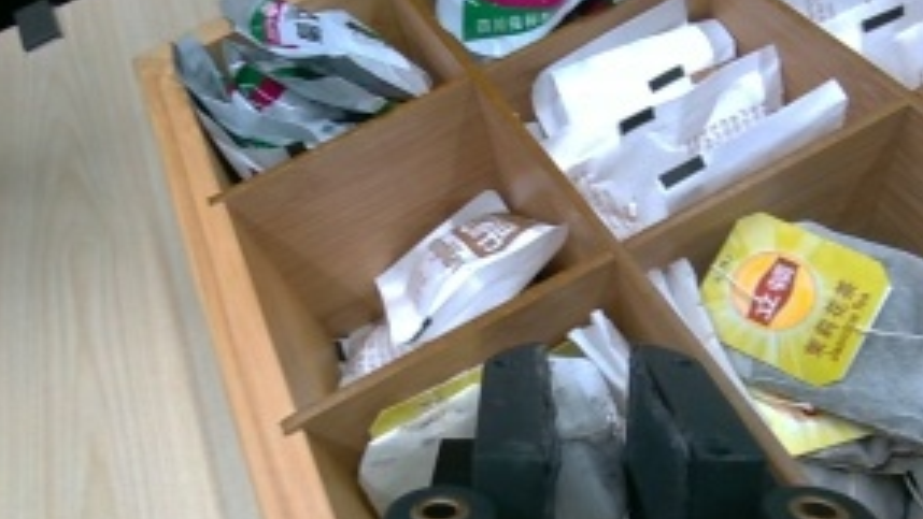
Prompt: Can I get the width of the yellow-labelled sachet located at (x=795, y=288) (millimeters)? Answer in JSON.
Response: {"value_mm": 30}

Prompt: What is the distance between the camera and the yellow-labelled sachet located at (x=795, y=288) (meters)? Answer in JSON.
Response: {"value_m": 0.137}

